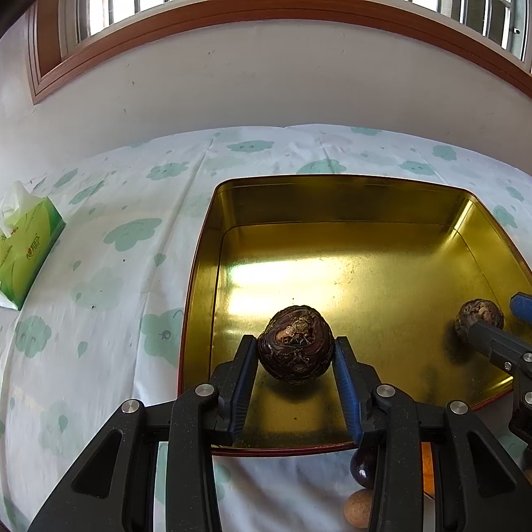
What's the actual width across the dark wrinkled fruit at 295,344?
1.4 in
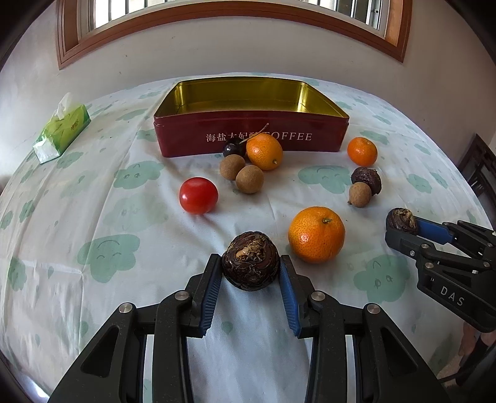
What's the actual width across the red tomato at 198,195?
1.2 in
